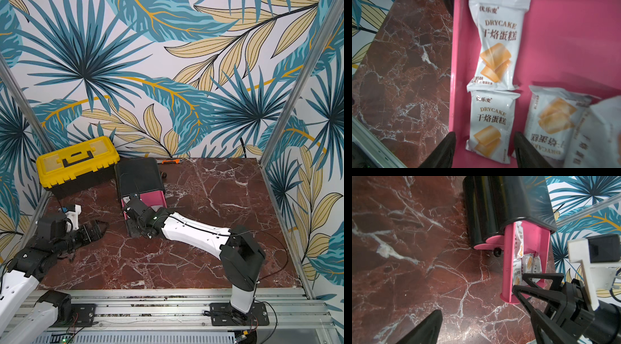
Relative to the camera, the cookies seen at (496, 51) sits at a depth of 9 centimetres.
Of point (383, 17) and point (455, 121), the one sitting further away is point (383, 17).
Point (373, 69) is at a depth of 30 centimetres.
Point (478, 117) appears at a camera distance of 10 centimetres.
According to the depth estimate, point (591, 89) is 9 centimetres from the camera.
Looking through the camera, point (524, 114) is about 10 centimetres away.
